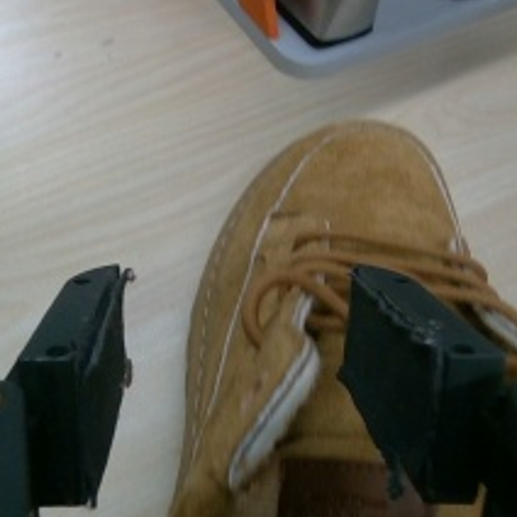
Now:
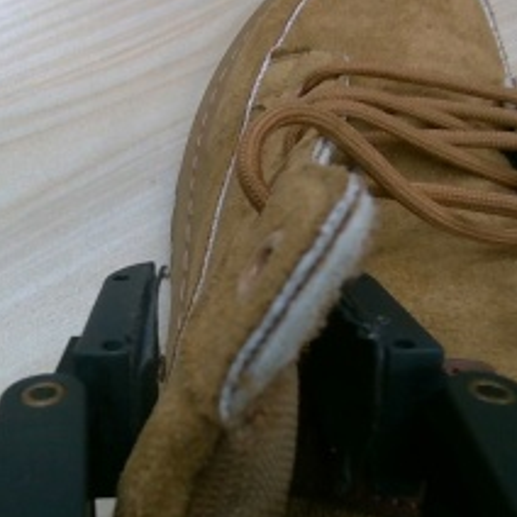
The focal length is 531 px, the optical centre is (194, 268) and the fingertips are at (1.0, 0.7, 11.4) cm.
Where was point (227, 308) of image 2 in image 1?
[234, 421]
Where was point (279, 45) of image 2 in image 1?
[276, 207]
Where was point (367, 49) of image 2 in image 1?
[343, 215]
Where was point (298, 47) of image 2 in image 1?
[291, 211]
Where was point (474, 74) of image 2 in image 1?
[427, 236]
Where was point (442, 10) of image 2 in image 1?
[403, 184]
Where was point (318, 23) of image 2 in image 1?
[307, 192]
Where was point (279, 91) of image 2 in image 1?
[276, 245]
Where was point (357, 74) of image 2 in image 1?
[335, 238]
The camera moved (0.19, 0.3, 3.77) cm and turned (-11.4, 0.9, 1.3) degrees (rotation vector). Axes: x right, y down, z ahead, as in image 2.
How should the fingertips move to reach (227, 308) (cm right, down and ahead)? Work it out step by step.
Match in image 1: (234, 421)
Lens distortion: small
Without the rotation = (234, 421) rotated by (11.4, -0.9, -1.3) degrees = (226, 311)
Parallax in y = 311 - 308 = 3 px, too small to triangulate
Depth by eye ≈ 7.0 cm
Right of the camera = (x - centre x) × depth / focal length = (227 - 194) × 7.0 / 531 = 0.4 cm
Down from the camera = (y - centre y) × depth / focal length = (308 - 268) × 7.0 / 531 = 0.5 cm
From the fingertips = (right, down, depth) - fingertips = (0.4, 0.5, 7.0) - (1.0, 0.7, 11.4) = (-0.6, -0.2, -4.4) cm
Would closing now pinch that exact spot? maybe
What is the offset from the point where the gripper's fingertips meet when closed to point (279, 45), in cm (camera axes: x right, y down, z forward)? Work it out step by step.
Match in image 1: (276, 207)
Lens distortion: small
Without the rotation = (276, 207) rotated by (11.4, -0.9, -1.3) degrees = (268, 94)
Parallax in y = 94 - 45 = 49 px
Pixels from centre = 94 - 268 = -174 px
Depth = (focal length × move down - pixels from centre × move ahead) / parallax = (531 × 0.3 - (-174) × 3.77) / 49 = (159.3 - (-655.98)) / 49 = 815.28 / 49 = 16.6 cm
Right of the camera = (x - centre x) × depth / focal length = (279 - 194) × 16.6 / 531 = 2.7 cm
Down from the camera = (y - centre y) × depth / focal length = (45 - 268) × 16.6 / 531 = -7.0 cm
From the fingertips = (right, down, depth) - fingertips = (2.7, -7.0, 16.6) - (1.0, 0.7, 11.4) = (1.7, -7.7, 5.2) cm
Would closing now pinch that exact spot? no
